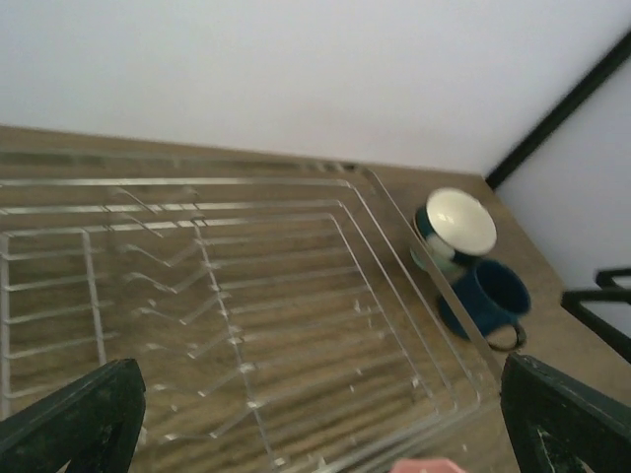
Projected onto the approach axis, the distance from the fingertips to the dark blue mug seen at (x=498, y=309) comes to 32.0 centimetres.
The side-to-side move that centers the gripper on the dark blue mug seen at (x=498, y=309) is 21.9 centimetres to the right.
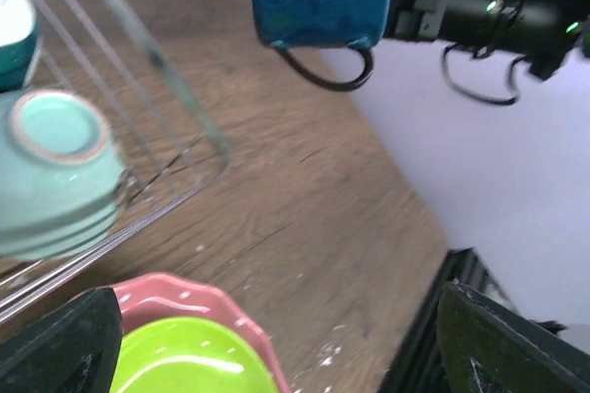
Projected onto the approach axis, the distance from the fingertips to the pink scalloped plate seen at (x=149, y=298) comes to 13.0 centimetres.
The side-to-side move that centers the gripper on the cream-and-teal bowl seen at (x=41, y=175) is 13.2 centimetres to the left.
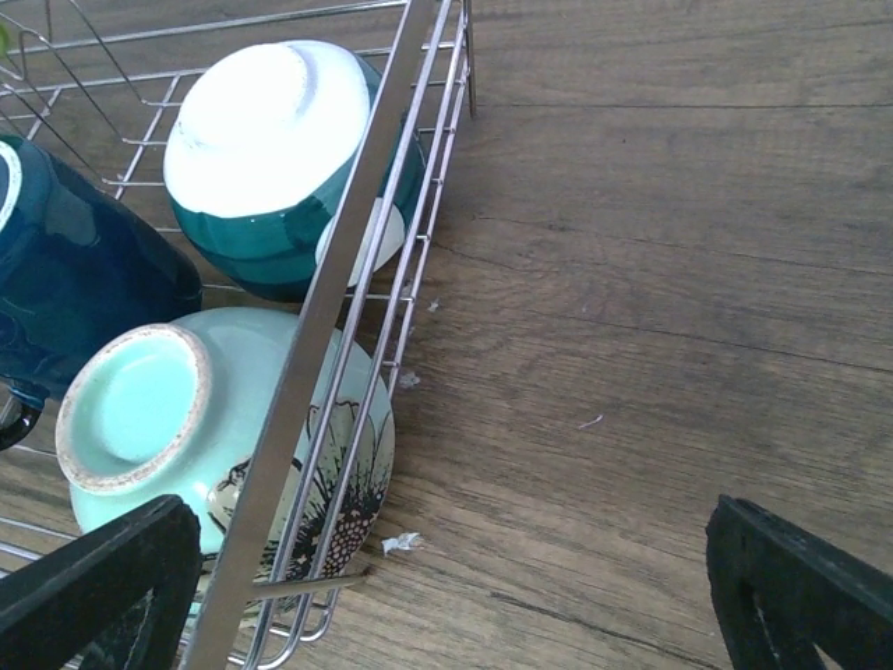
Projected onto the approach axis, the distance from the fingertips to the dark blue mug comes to 12.1 centimetres.
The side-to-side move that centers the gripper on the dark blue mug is 13.8 centimetres to the left.
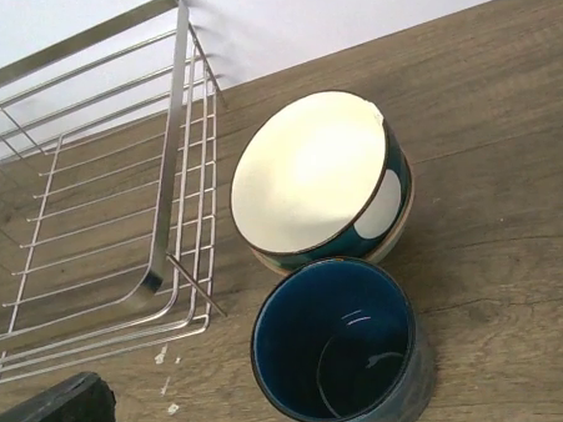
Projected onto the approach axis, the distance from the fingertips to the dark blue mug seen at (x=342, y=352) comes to 18.8 centimetres.
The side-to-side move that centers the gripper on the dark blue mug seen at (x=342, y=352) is 0.2 centimetres to the right.
